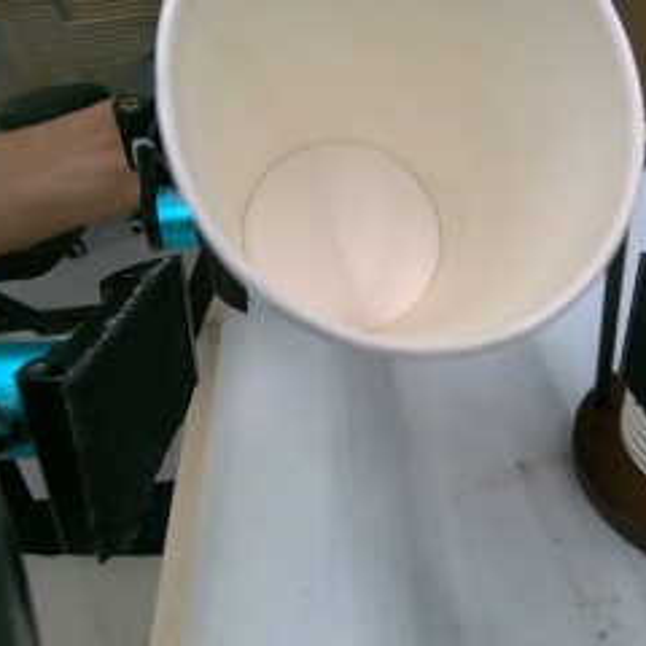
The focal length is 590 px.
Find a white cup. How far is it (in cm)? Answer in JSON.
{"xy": [405, 141], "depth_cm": 14.2}
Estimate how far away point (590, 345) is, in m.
0.305
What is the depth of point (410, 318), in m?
0.141
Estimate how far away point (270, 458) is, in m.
0.269
